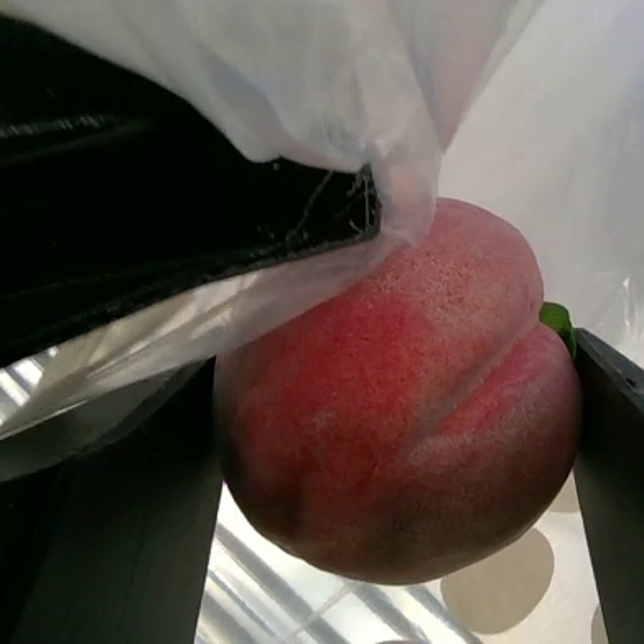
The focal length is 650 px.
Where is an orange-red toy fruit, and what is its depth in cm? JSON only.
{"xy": [397, 429], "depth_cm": 9.6}
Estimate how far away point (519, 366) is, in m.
0.11
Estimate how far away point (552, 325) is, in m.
0.13
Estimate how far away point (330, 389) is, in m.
0.10
